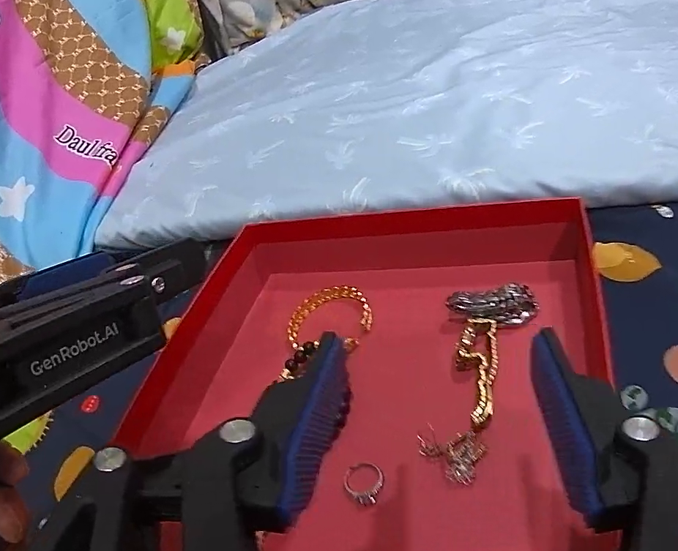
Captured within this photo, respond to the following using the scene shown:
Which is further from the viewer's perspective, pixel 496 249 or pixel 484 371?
pixel 496 249

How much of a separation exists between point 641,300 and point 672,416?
8.0 centimetres

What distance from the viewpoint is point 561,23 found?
21.55 inches

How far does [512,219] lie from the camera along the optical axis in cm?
26.3

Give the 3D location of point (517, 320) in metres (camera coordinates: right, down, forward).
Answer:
(0.101, 0.027, 0.245)

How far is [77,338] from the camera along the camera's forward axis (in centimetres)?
9.8

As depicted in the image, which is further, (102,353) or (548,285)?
(548,285)

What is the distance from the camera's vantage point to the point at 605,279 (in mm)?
244

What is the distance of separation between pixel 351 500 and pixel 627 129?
340 millimetres

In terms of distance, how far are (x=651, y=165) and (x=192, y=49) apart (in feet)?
3.089

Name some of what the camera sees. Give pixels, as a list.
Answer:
- silver bracelet [494,304]
- silver ring [364,483]
- gold chain [486,377]

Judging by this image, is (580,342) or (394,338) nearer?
(580,342)

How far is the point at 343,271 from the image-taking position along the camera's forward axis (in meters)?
0.334

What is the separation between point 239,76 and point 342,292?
2.047 ft

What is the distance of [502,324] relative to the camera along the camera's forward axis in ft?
0.813

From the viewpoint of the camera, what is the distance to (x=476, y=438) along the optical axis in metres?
0.207

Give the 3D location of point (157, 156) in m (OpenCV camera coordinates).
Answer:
(-0.246, -0.148, 0.554)

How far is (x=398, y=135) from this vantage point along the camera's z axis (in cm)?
39.9
